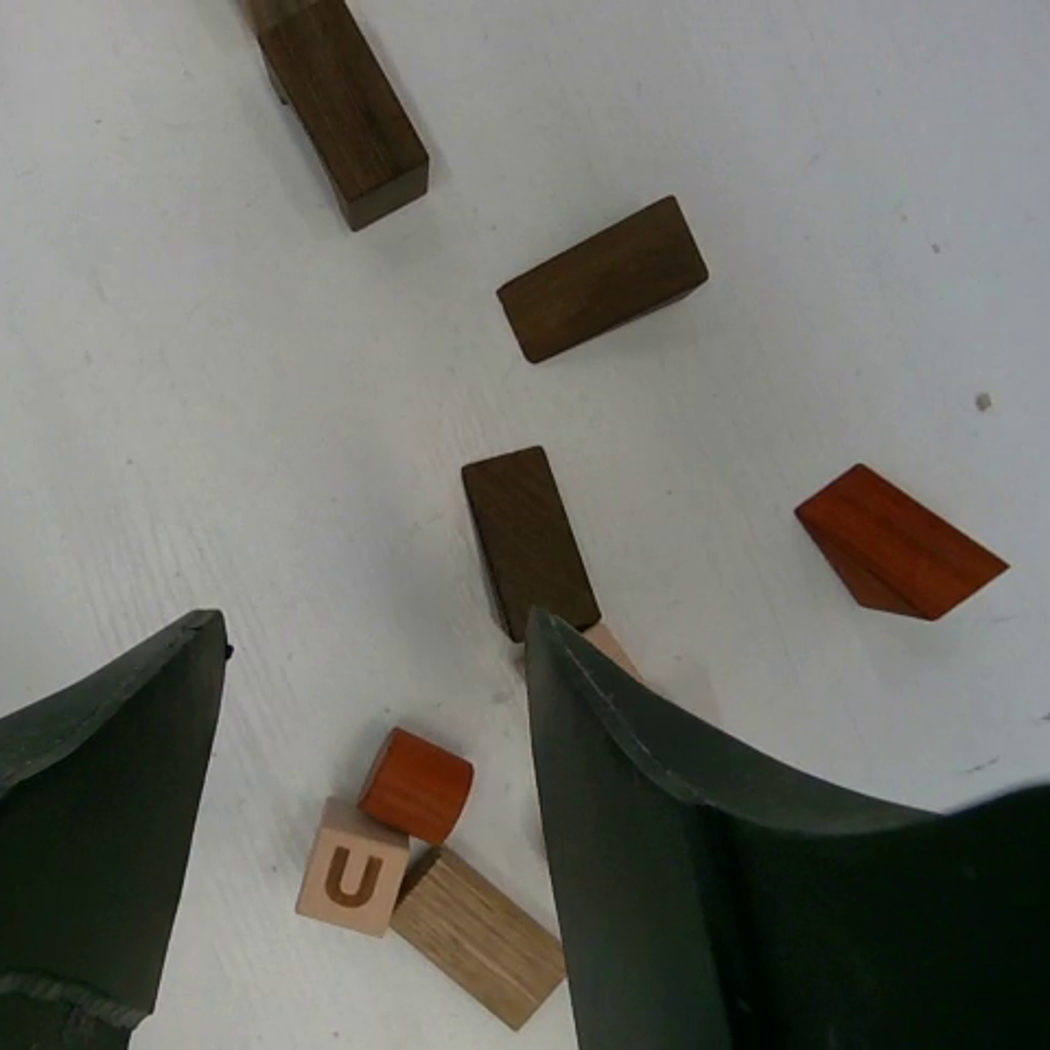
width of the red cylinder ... 3.2 cm
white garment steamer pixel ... white garment steamer not visible
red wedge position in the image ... (x=897, y=545)
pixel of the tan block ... (x=477, y=937)
